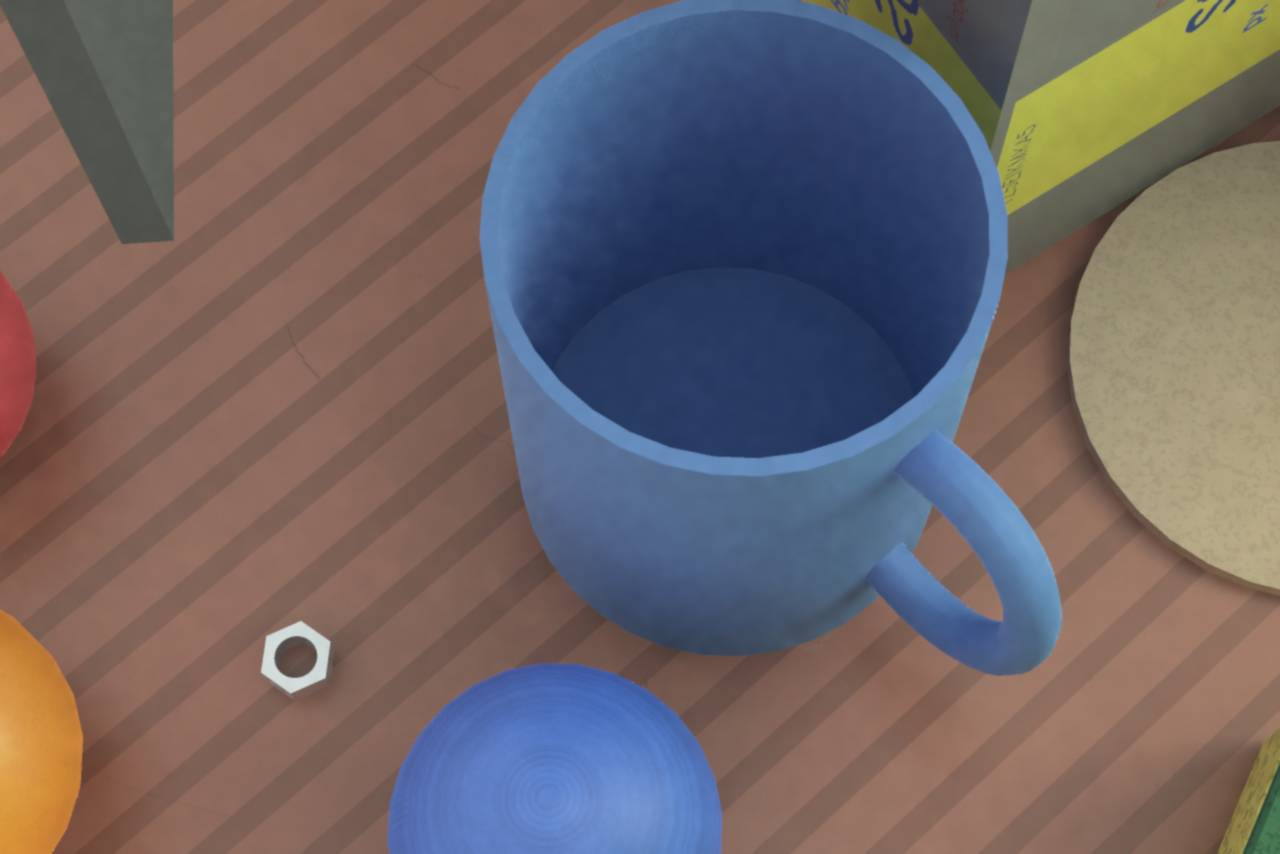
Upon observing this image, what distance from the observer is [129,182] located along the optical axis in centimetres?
35.3

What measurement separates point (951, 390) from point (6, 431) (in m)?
0.194

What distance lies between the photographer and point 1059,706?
19.02 inches

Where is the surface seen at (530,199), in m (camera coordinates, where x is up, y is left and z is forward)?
(0.040, 0.019, 0.426)

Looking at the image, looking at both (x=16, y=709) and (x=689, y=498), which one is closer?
(x=689, y=498)

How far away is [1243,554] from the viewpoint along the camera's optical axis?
19.26 inches

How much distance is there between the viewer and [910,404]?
0.386m

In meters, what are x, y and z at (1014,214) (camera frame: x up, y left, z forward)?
(0.042, -0.074, 0.482)

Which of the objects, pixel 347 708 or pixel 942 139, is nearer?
pixel 942 139

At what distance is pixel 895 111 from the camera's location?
42.2 centimetres

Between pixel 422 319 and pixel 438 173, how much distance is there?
0.112ft

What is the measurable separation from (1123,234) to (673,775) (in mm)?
165

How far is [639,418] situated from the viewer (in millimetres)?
501

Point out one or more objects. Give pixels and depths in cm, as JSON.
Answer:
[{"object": "mug", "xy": [755, 319], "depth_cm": 50.8}]

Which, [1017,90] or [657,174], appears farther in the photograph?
[657,174]

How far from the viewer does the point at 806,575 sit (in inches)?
17.36

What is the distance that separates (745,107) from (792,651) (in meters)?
0.113

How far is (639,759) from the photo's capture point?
1.391ft
